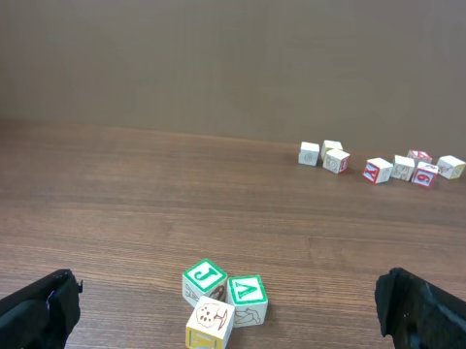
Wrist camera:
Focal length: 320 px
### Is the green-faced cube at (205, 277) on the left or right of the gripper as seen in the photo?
left

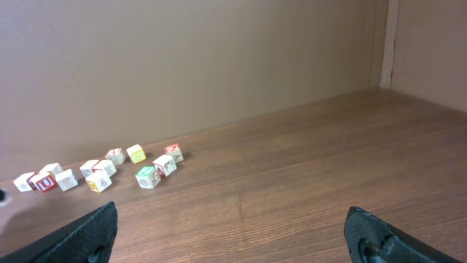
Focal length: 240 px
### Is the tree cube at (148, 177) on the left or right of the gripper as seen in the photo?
left

